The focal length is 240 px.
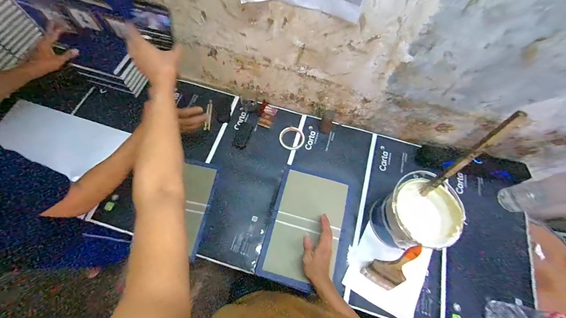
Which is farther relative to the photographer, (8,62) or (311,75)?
(8,62)

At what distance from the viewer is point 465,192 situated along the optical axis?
0.94 m

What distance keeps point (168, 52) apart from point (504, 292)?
130.0 cm

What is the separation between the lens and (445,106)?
2.542 feet

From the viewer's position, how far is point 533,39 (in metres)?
0.51

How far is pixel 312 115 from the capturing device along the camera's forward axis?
0.98 m

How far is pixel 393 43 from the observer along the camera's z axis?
2.012ft

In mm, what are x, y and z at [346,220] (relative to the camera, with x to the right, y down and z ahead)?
(229, 222, 857)

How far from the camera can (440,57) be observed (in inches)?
24.58

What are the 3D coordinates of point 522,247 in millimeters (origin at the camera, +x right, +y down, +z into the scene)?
(881, 326, 874)

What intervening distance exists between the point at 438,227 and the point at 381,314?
1.062 feet

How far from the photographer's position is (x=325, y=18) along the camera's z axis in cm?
60.6

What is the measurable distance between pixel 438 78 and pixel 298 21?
43.1cm

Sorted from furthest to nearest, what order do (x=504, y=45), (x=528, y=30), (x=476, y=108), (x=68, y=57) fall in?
(x=68, y=57), (x=476, y=108), (x=504, y=45), (x=528, y=30)

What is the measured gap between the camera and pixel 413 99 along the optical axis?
775 mm

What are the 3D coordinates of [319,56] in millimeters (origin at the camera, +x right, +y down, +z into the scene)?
(111, -313, 724)

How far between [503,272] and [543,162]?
1.565 ft

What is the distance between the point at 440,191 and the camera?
707 millimetres

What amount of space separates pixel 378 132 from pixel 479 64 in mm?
402

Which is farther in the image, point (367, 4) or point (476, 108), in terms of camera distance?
point (476, 108)

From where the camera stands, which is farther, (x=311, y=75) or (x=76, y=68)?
(x=76, y=68)

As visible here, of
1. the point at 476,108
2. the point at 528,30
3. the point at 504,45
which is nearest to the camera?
the point at 528,30

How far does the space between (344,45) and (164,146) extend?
0.54m
